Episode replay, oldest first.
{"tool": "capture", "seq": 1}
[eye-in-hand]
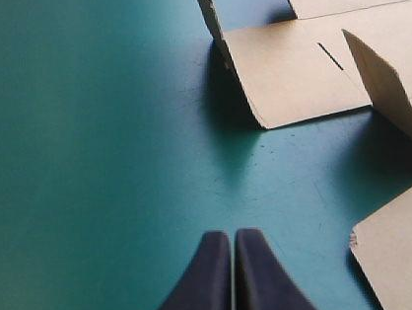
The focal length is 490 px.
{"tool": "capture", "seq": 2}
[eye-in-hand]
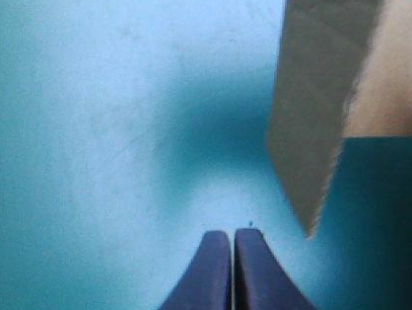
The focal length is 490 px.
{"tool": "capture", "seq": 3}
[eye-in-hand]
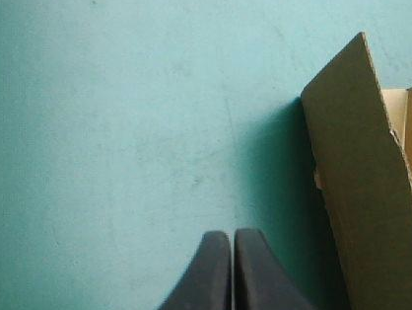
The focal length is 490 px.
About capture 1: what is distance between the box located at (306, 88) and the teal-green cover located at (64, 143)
About 22 cm, straight-line.
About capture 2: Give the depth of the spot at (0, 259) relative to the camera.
I'd estimate 28 cm.
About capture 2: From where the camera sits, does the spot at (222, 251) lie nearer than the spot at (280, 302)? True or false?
False.
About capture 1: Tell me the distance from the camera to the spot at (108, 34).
Roughly 56 cm from the viewpoint.
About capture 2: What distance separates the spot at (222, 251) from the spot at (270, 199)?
Straight line: 23 cm.
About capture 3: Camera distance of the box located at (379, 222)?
That's 28 cm.
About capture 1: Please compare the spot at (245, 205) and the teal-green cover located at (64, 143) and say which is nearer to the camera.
The spot at (245, 205), it seems.
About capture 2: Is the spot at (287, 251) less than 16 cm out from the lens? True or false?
False.
